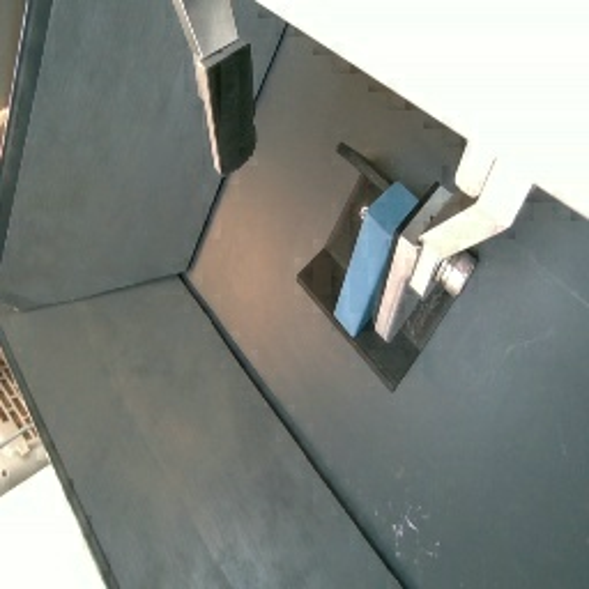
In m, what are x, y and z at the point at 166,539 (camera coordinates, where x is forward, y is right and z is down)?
(0.359, -0.122, 0.186)

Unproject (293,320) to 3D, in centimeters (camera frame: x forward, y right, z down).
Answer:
(39.6, 0.6, 2.2)

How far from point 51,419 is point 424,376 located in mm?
406

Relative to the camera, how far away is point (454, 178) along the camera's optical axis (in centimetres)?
30.5

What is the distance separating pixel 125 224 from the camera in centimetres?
43.5

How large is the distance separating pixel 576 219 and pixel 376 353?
0.167m

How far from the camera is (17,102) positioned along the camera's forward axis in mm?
402

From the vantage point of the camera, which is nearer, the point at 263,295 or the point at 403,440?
the point at 403,440

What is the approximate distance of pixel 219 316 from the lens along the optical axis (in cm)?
45.1

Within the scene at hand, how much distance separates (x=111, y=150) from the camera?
1.313 ft

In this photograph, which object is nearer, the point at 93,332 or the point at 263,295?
the point at 263,295

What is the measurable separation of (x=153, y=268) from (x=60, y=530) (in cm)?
58.9

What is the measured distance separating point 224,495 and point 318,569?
0.109 meters

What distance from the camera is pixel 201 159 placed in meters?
0.415

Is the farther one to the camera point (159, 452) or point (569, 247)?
point (159, 452)

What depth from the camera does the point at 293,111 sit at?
14.89 inches

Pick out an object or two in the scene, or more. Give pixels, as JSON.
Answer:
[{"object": "fixture", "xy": [410, 323]}]

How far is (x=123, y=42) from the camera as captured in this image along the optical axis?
1.184ft
